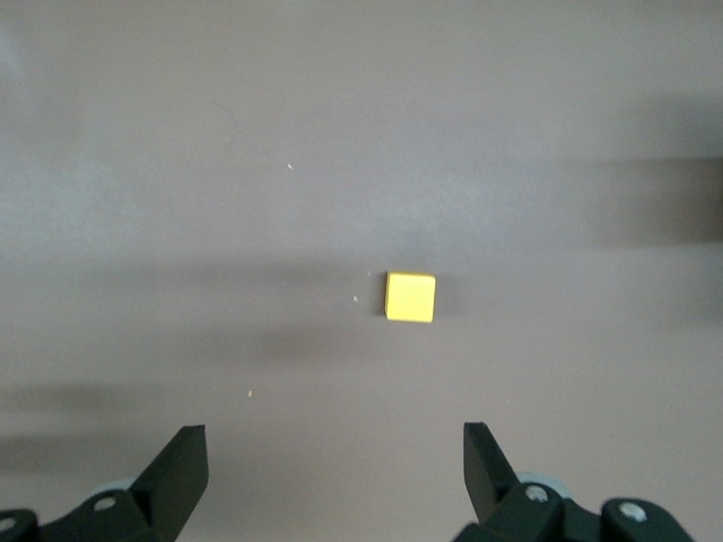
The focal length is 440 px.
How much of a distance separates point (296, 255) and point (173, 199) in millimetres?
158

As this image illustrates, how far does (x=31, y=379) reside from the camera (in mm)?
528

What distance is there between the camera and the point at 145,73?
0.494 metres

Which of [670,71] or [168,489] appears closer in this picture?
[168,489]

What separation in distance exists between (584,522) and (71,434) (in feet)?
2.017

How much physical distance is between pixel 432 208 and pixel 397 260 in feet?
0.238

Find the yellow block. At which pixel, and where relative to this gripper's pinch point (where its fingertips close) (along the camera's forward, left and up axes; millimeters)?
(410, 297), offset (305, -60, 33)

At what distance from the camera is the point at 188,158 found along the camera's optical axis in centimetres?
50.3

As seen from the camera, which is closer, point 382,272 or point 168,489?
point 168,489

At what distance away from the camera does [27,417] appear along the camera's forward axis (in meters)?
0.532

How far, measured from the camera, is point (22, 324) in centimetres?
52.2

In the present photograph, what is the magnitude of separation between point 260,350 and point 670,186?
0.518 m

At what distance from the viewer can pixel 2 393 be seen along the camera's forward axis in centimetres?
52.9

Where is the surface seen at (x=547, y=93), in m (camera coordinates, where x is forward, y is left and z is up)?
(0.494, -0.208, 0.205)

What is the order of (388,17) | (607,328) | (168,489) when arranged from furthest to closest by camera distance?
(607,328), (388,17), (168,489)

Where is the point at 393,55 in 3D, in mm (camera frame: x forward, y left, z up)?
(491, -33, 245)

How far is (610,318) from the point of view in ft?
1.699

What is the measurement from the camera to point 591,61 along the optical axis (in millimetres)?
490
